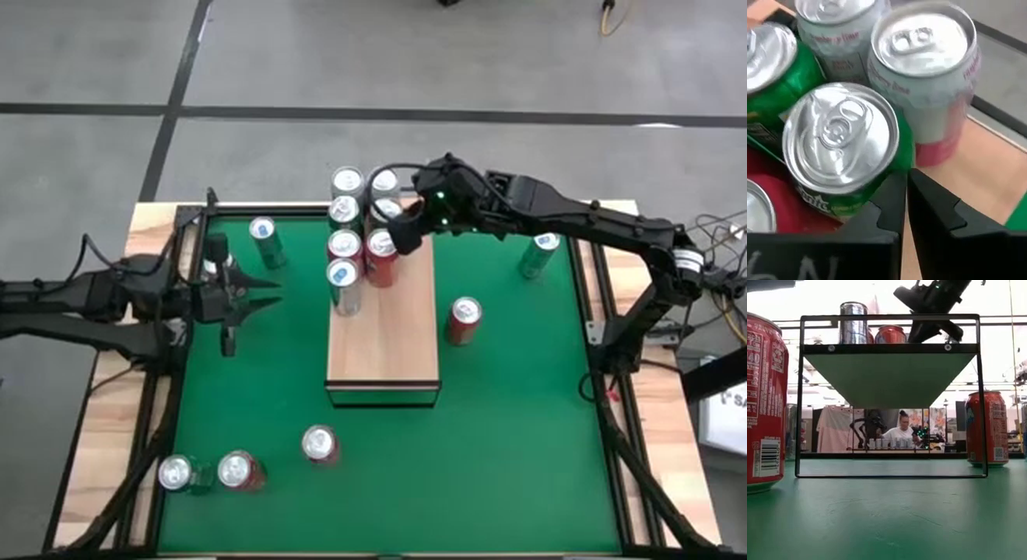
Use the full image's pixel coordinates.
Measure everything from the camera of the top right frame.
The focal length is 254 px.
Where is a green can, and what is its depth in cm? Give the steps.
Location: (842, 147)
Opposite edges: (801, 194), (874, 92)
Size in the image = √((874 − 801)² + (194 − 92)²) = 125 px
Actual size ≈ 5.6 cm
Depth = focal length × actual size / size in the image = 254 × 5.6 / 125 = 11.4 cm
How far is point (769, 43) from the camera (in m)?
0.138
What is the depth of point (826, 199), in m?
0.106
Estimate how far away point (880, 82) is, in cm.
13.3
